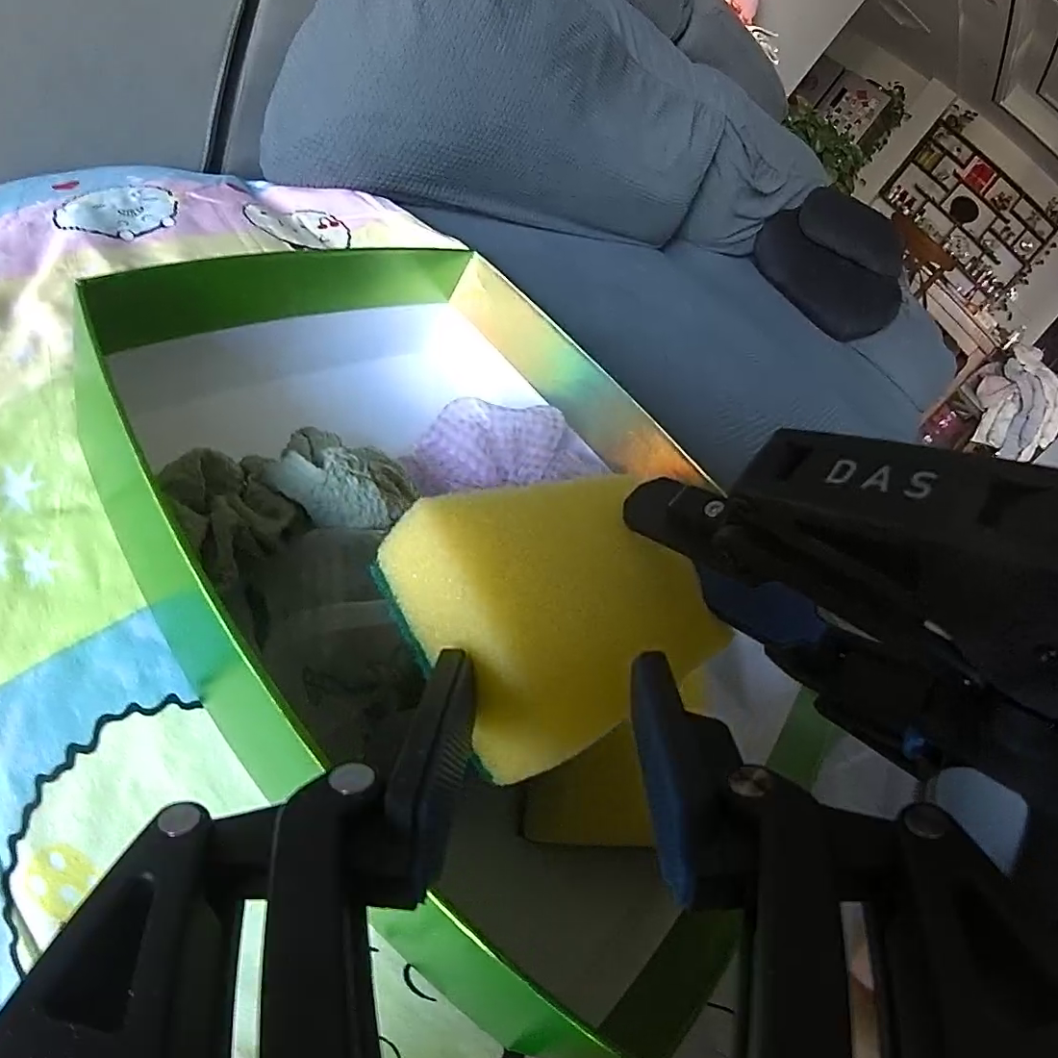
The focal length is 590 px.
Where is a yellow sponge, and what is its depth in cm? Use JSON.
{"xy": [551, 604], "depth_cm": 13.4}
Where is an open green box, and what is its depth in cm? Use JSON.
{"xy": [118, 431], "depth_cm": 12.0}
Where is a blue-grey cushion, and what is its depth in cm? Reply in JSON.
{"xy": [522, 85], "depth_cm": 43.8}
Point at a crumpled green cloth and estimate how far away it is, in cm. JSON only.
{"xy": [243, 508], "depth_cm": 16.3}
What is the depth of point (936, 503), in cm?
7.5
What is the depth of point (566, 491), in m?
0.160
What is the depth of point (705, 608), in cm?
17.5
